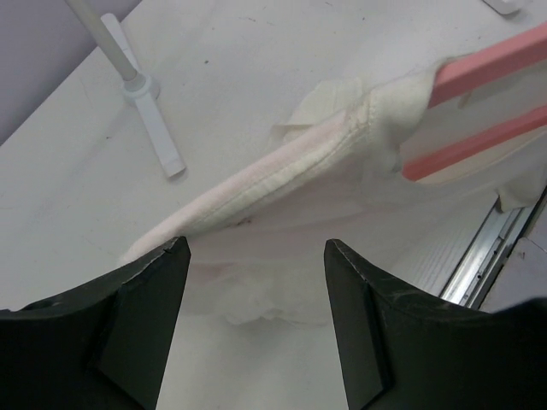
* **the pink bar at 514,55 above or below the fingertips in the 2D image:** Above.
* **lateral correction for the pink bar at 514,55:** Right.
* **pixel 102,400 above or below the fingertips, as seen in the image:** Below.
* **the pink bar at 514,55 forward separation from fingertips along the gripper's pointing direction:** 4.1 cm.
